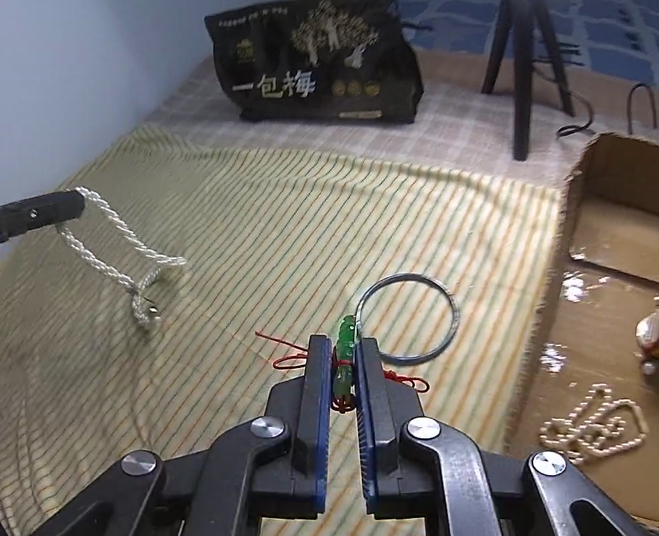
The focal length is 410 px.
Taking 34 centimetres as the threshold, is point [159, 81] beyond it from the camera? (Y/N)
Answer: Y
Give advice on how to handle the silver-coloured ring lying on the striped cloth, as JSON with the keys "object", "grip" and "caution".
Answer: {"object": "silver-coloured ring", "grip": "pinch one side of the rim between the jaws", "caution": "close gently so the ring is not bent or scratched"}
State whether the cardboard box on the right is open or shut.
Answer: The cardboard box is open at the top.
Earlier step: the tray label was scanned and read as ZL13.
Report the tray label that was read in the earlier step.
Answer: The tray label was read as ZL13.
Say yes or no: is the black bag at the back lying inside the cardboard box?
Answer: No, the black bag is standing outside the cardboard box, at the back.
